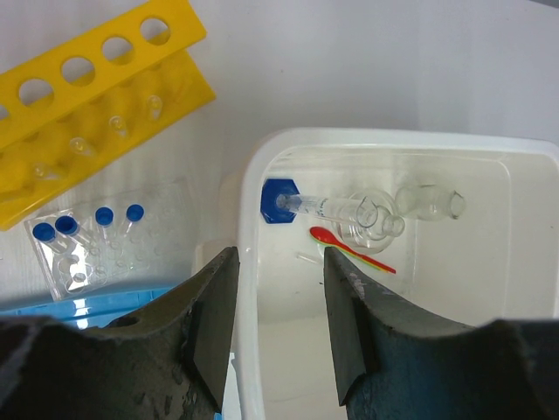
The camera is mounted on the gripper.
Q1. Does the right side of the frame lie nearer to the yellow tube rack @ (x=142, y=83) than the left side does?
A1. no

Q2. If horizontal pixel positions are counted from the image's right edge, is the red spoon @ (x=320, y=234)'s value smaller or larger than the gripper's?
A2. smaller

